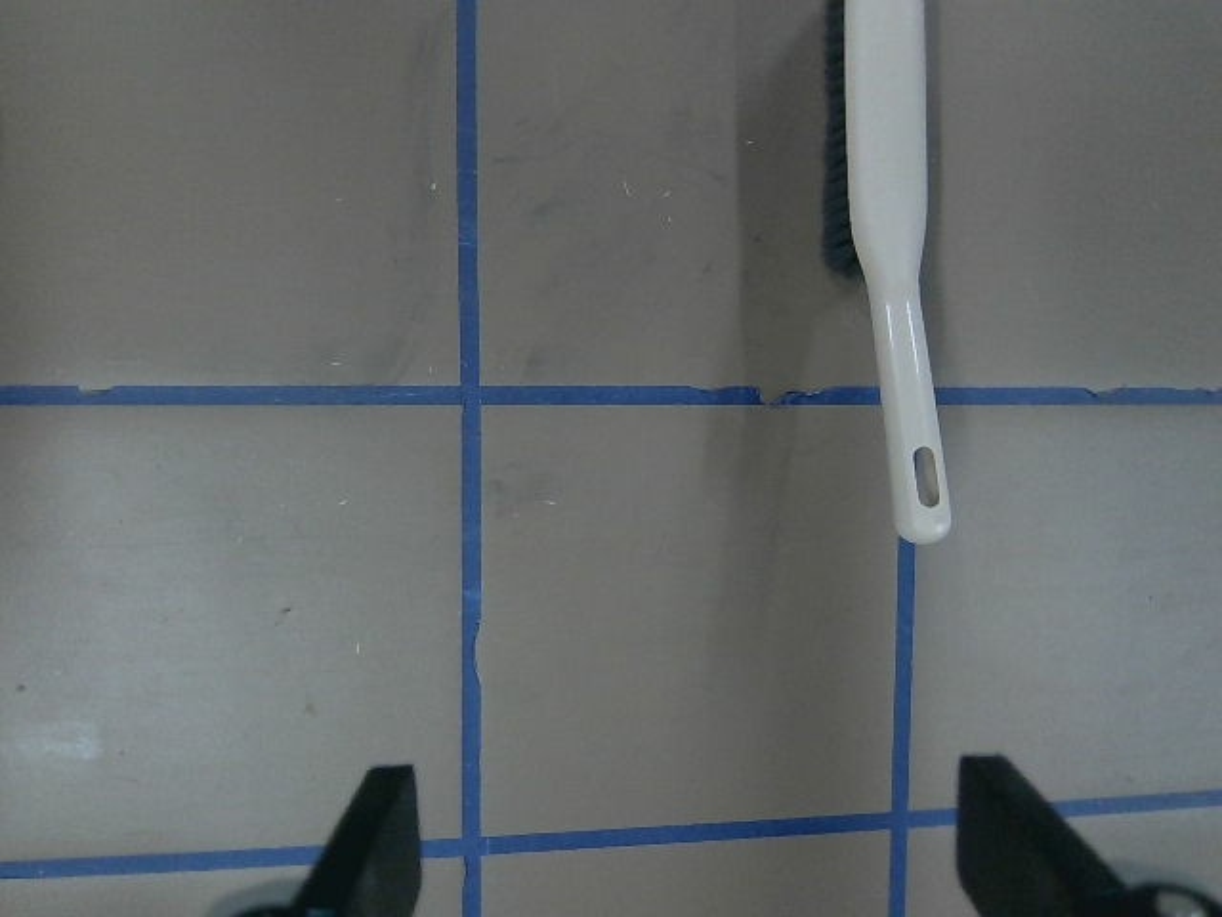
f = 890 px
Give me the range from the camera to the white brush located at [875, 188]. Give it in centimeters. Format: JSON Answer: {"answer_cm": 42.0}
